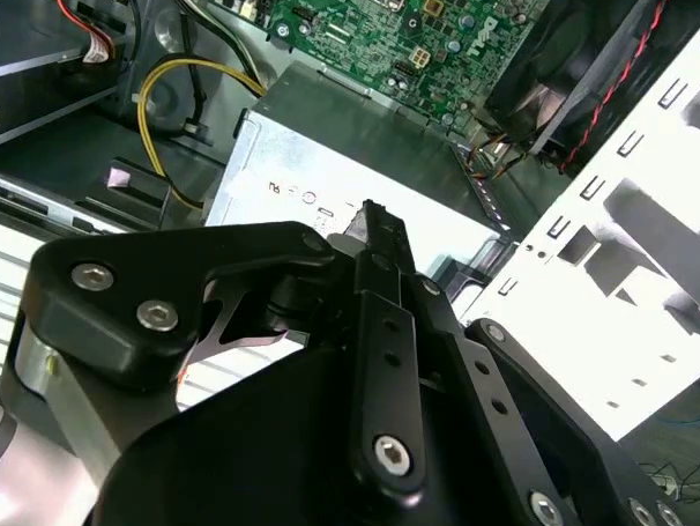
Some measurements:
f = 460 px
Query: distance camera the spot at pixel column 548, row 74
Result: 221 mm
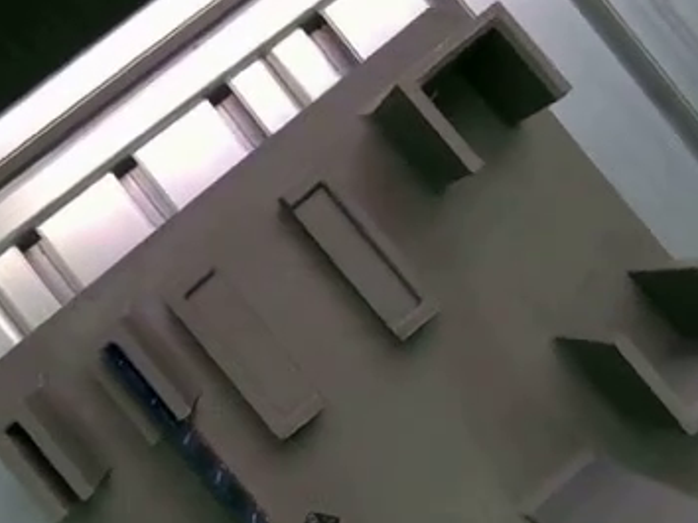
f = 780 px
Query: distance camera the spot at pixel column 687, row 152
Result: 279 mm
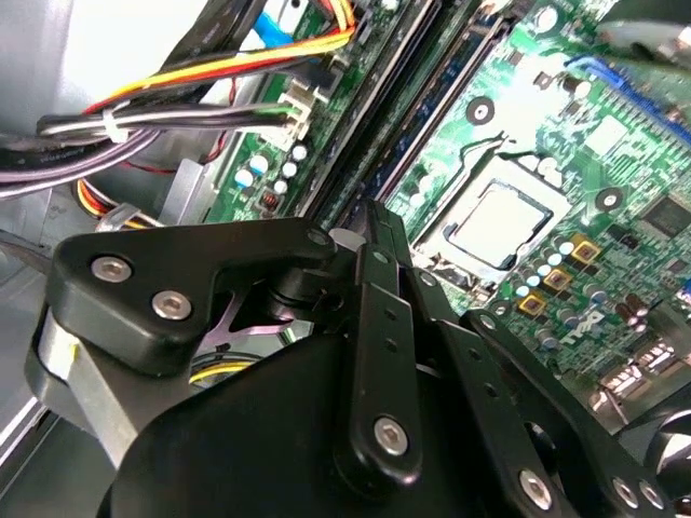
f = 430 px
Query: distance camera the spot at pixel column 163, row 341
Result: 69 mm
